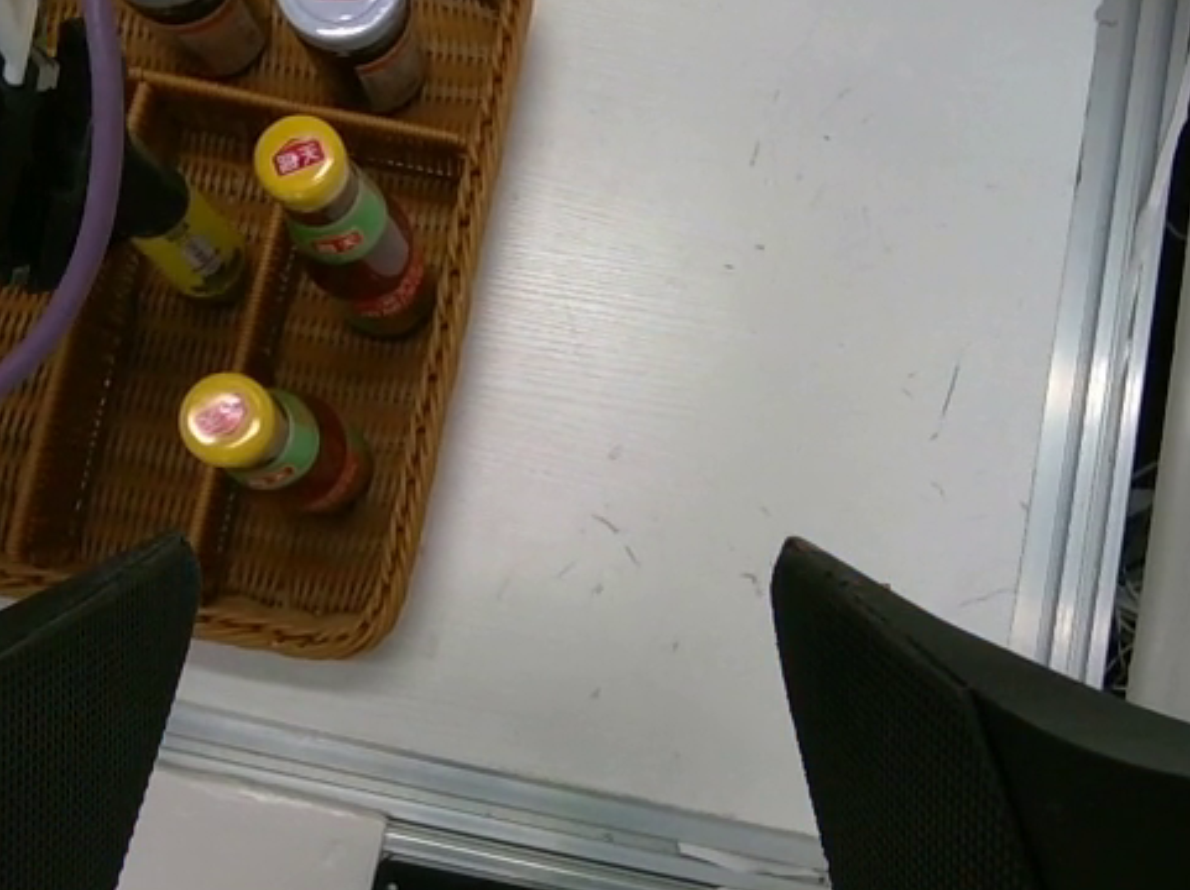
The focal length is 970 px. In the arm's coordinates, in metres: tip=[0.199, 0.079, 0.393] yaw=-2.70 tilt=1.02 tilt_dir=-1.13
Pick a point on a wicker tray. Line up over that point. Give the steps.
Wicker tray: at (72, 468)
Where the gripper would land: (509, 567)
Error right in the image ≈ -0.229 m
Error up in the image ≈ 0.049 m
Image right, in the arm's axes = (cos(yaw), sin(yaw)) = (cos(-2.70), sin(-2.70)) = (-0.904, -0.427)
Image up, in the arm's axes = (-sin(yaw), cos(yaw)) = (0.427, -0.904)
Move = error right · image right + error up · image up = -0.229 · (-0.904, -0.427) + 0.049 · (0.427, -0.904) = (0.228, 0.053) m
Goal = tip + move = (0.199, 0.079) + (0.228, 0.053) = (0.427, 0.132) m
Length of the move = √(0.228² + 0.053²) = 0.234 m
Already lined up (within 0.02 m)? 0.234 ≥ 0.02, so no
